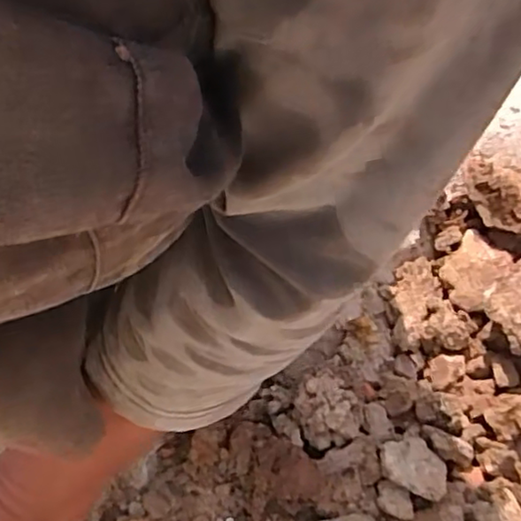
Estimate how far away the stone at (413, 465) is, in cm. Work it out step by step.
Edges: (381, 468), (447, 468)
Actual span ≈ 4.7 cm
Span in pixels = 447 − 381 = 66 px
Focal length ≈ 650 px
Distance from the camera = focal length × actual span / span in pixels = 650 × 4.7 / 66 = 46.3 cm
